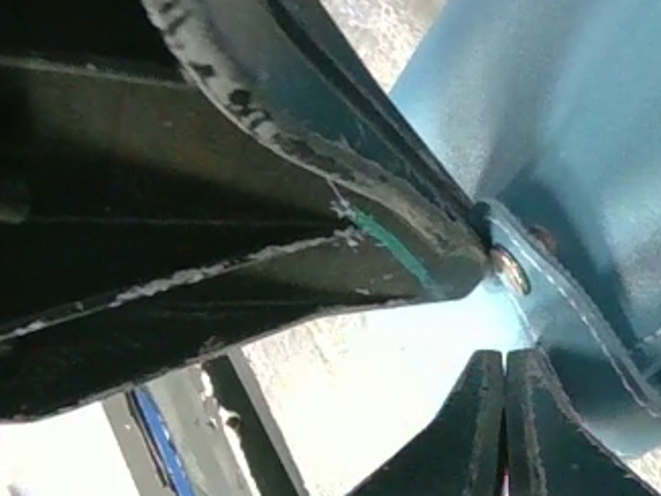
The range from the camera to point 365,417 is 235 millimetres.
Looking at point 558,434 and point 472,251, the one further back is point 472,251.
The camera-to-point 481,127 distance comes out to 144 millimetres.
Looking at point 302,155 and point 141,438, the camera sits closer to point 302,155.
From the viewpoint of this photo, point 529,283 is 138 millimetres away.
